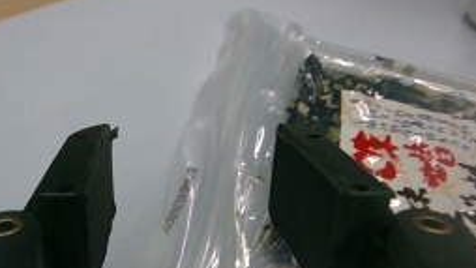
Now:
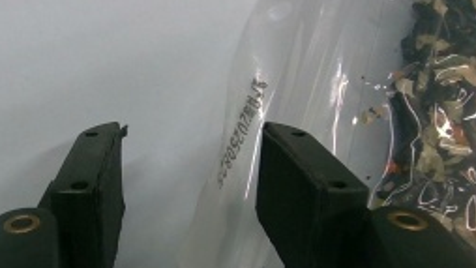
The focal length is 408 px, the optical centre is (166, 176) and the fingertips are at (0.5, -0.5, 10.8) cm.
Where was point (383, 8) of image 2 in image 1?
[265, 116]
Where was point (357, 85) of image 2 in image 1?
[249, 163]
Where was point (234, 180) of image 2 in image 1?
[178, 230]
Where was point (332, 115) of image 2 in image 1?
[235, 182]
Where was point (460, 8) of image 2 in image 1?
[317, 107]
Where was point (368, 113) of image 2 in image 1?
[256, 179]
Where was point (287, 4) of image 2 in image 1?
[208, 118]
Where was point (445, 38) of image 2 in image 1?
[305, 127]
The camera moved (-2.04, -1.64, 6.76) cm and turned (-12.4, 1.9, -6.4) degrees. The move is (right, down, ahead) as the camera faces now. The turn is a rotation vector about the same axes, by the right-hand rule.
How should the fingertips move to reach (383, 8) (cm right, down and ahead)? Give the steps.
In image 1: (265, 116)
Lens distortion: small
With the camera's turn undone = (265, 116) rotated by (12.4, -1.9, 6.4) degrees = (267, 34)
Parallax in x = 267 − 383 = -116 px
Pixels from centre = 267 − 166 = 101 px
Depth = (focal length × move right − pixels from centre × move ahead) / parallax = (408 × (-2.04) − 101 × 6.76) / (-116) = (-832.32 − 682.76) / (-116) = -1515.08 / (-116) = 13.1 cm
Right of the camera = (x − centre x) × depth / focal length = (383 − 166) × 13.1 / 408 = 7.0 cm
Down from the camera = (y − centre y) × depth / focal length = (8 − 176) × 13.1 / 408 = -5.4 cm
Offset = (right, down, depth) − fingertips = (7.0, -5.4, 13.1) − (0.5, -0.5, 10.8) = (6.5, -4.9, 2.3) cm
Between the fingers? no
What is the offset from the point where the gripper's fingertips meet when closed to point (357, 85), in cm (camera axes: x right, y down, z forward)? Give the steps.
In image 1: (249, 163)
Lens distortion: small
With the camera's turn undone = (249, 163) rotated by (12.4, -1.9, 6.4) degrees = (243, 82)
Parallax in x = 243 − 357 = -114 px
Pixels from centre = 243 − 166 = 77 px
Depth = (focal length × move right − pixels from centre × move ahead) / parallax = (408 × (-2.04) − 77 × 6.76) / (-114) = (-832.32 − 520.52) / (-114) = -1352.84 / (-114) = 11.9 cm
Right of the camera = (x − centre x) × depth / focal length = (357 − 166) × 11.9 / 408 = 5.6 cm
Down from the camera = (y − centre y) × depth / focal length = (85 − 176) × 11.9 / 408 = -2.7 cm
Offset = (right, down, depth) − fingertips = (5.6, -2.7, 11.9) − (0.5, -0.5, 10.8) = (5.1, -2.2, 1.1) cm
Between the fingers? no
